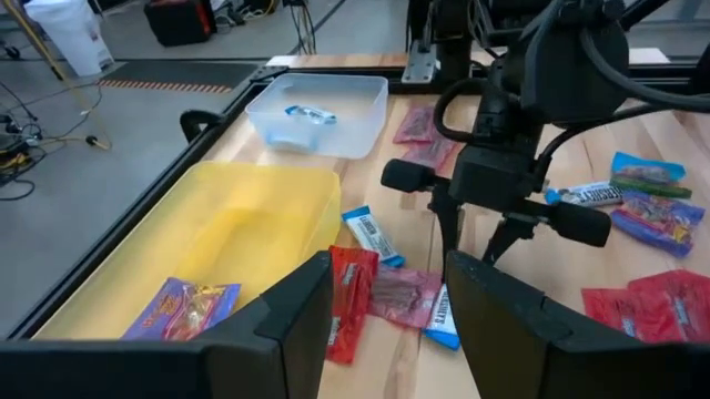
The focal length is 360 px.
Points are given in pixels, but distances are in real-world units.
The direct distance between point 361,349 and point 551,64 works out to 25.4 centimeters.
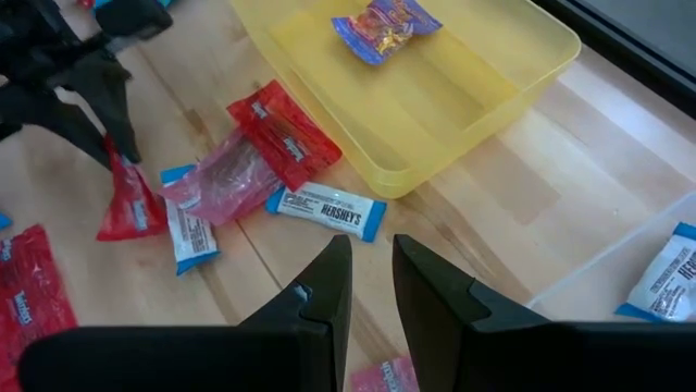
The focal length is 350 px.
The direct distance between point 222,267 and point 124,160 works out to 12.2 centimeters.
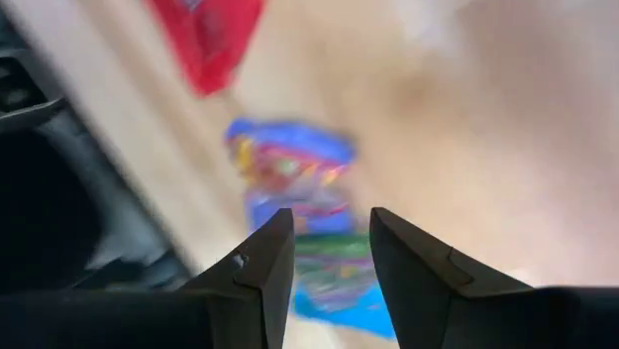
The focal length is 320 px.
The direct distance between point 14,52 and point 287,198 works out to 22.1 centimeters.
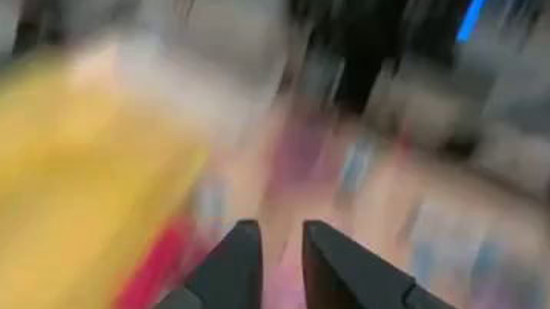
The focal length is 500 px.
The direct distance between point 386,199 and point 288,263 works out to 16.7 centimeters.
